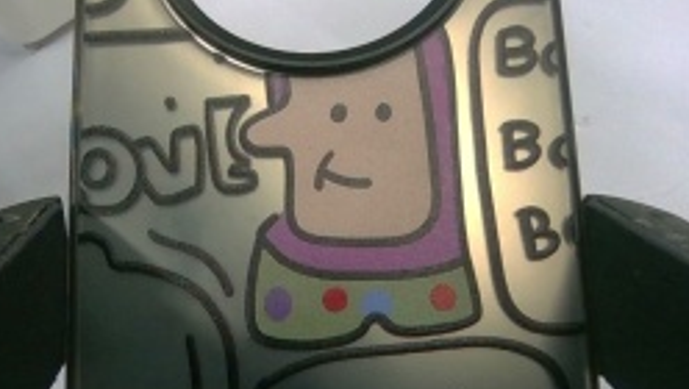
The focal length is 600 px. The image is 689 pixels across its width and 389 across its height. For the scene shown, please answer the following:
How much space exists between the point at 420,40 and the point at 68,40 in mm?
280

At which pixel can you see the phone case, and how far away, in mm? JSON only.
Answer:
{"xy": [343, 254], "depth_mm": 92}

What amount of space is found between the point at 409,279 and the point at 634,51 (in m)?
0.167

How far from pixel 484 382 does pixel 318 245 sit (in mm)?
32

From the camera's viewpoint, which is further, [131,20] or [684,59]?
[684,59]

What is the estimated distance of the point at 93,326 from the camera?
87 mm

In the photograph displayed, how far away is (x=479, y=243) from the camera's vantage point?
9.4 cm

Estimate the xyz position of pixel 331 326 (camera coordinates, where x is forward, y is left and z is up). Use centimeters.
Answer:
(9.0, 0.2, -2.0)

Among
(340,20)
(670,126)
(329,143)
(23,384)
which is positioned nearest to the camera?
(23,384)

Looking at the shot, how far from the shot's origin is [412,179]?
0.095 meters

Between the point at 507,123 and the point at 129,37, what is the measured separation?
61 mm

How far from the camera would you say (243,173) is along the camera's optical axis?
0.093 meters

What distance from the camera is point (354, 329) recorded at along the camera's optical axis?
0.297 ft

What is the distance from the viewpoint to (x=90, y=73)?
3.70 inches

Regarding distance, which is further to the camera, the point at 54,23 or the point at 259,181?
the point at 54,23

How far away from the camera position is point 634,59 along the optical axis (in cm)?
21.8

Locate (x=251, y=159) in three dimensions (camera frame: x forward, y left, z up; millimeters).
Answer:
(93, 15, 5)

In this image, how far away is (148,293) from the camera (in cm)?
8.9
